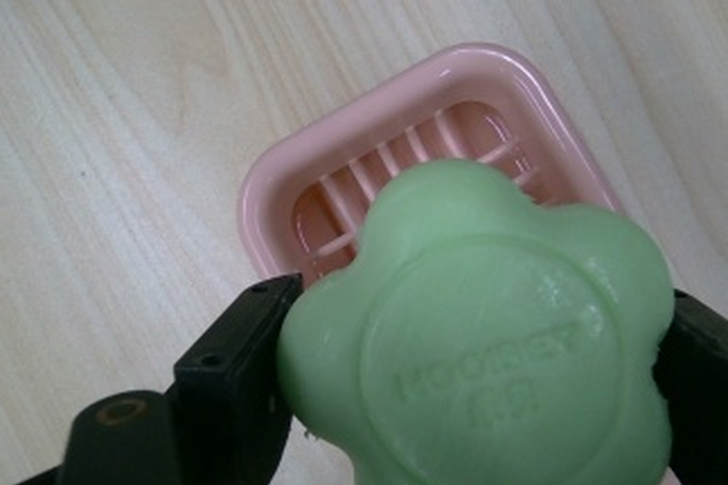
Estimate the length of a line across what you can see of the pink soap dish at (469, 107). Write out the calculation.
Physical span: about 8.2 cm
Edges: (239, 199), (568, 120)
Span in the image = sqrt((568 - 239)^2 + (199 - 120)^2) = 338 px
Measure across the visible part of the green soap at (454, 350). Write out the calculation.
Physical span: about 5.8 cm
Edges: (280, 350), (654, 350)
Span in the image = 654 - 280 = 374 px
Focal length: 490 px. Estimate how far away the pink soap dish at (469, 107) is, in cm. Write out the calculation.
Depth = focal length * physical span / span in the image = 490 * 8.2 / 338 = 11.9 cm
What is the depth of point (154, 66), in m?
0.154
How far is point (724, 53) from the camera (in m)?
0.149
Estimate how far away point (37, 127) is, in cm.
15.4
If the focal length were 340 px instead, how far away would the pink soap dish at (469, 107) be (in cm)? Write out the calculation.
Depth = focal length * physical span / span in the image = 340 * 8.2 / 338 = 8.2 cm
